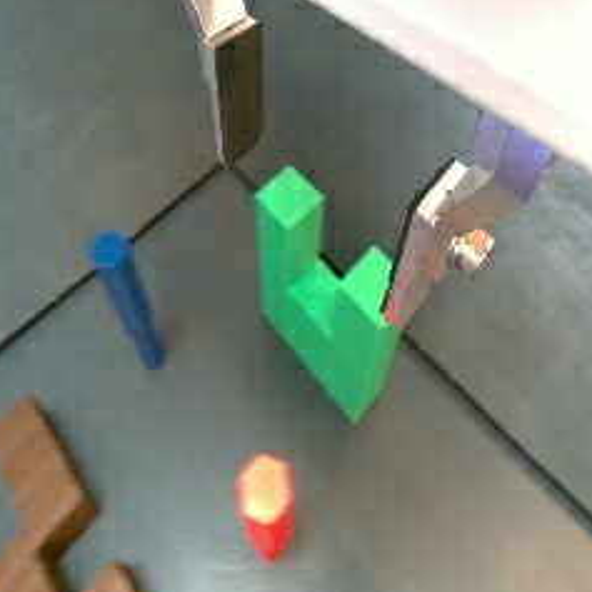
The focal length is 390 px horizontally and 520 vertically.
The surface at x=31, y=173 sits 30 centimeters from the camera.
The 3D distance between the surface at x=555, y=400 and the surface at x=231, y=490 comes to 22 centimeters.
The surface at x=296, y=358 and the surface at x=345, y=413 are 5 centimeters apart.
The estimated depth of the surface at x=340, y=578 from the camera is 24 centimeters.
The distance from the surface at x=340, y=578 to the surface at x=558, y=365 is 18 centimeters.
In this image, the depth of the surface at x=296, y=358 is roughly 31 centimeters.
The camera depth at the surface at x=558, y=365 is 26 centimeters.
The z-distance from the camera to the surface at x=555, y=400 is 26 centimeters.
